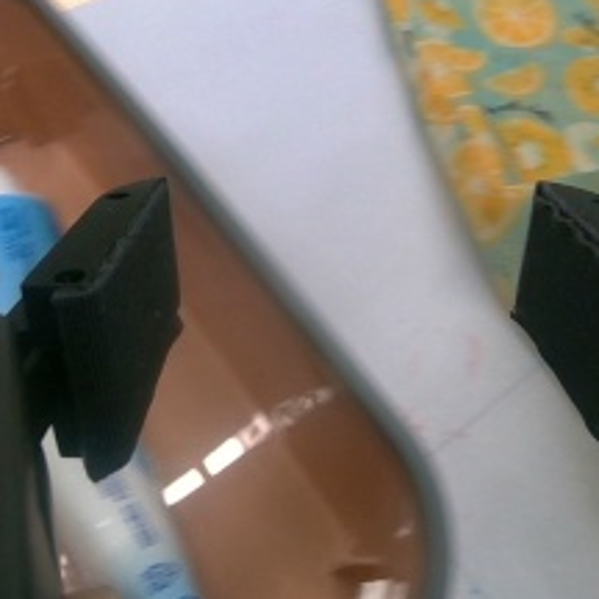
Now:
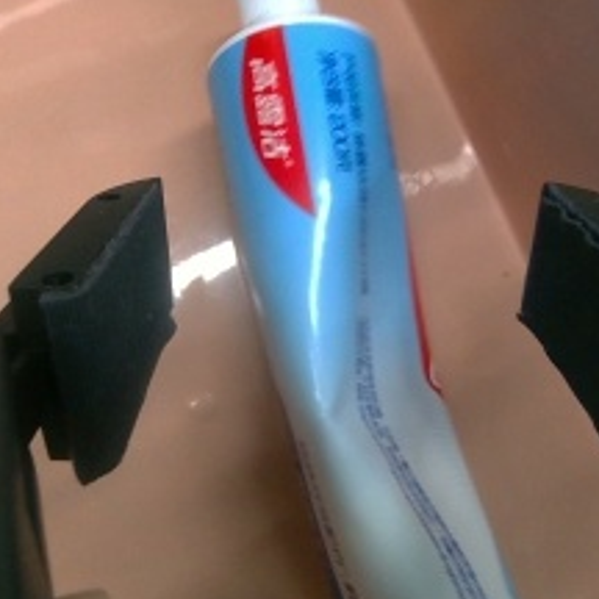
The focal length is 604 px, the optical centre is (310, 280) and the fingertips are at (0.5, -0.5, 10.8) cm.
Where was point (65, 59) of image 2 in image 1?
out of view
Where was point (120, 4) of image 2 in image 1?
out of view
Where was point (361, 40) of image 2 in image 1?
[31, 200]
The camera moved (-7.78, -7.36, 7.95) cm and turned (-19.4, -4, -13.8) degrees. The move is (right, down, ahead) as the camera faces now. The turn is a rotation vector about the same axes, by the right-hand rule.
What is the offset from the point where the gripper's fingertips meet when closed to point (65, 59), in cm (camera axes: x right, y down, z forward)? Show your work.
Same point in image 1: out of view, so can't triangulate
Depth by eye ≈ 14.6 cm
Right of the camera = (x − centre x) × depth ÷ focal length = (65 − 310) × 14.6 ÷ 604 = -5.9 cm
Down from the camera = (y − centre y) × depth ÷ focal length = (59 − 280) × 14.6 ÷ 604 = -5.3 cm
Offset = (right, down, depth) − fingertips = (-5.9, -5.3, 14.6) − (0.5, -0.5, 10.8) = (-6.4, -4.8, 3.8) cm
Between the fingers? no
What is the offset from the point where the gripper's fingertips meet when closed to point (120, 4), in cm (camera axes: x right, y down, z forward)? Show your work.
Same point in image 1: out of view, so can't triangulate
Depth by eye ≈ 14.9 cm
Right of the camera = (x − centre x) × depth ÷ focal length = (120 − 310) × 14.9 ÷ 604 = -4.7 cm
Down from the camera = (y − centre y) × depth ÷ focal length = (4 − 280) × 14.9 ÷ 604 = -6.8 cm
Offset = (right, down, depth) − fingertips = (-4.7, -6.8, 14.9) − (0.5, -0.5, 10.8) = (-5.2, -6.3, 4.1) cm
Between the fingers? no
